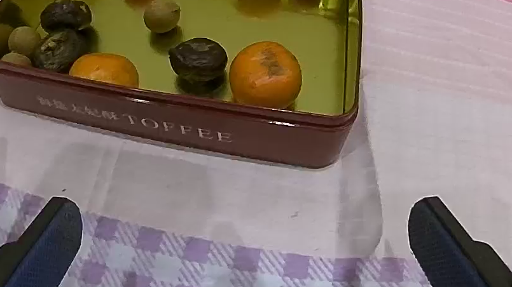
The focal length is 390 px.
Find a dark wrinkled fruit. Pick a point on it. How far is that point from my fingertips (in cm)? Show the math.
Where the fingertips would meet: pixel (249, 195), depth ≈ 12.9 cm
Dark wrinkled fruit: pixel (200, 58), depth ≈ 23.0 cm
Forward = object depth − fingertip depth = 23.0 − 12.9 = 10.1 cm
Right of the fingertips ≈ -2.8 cm
Down from the fingertips ≈ -5.3 cm
Distance = √(forward² + right² + down²) = √(10.1² + (-2.8)² + (-5.3)²) = 11.7 cm
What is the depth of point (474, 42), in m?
0.274
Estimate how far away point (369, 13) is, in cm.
28.6
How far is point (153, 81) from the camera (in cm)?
25.0
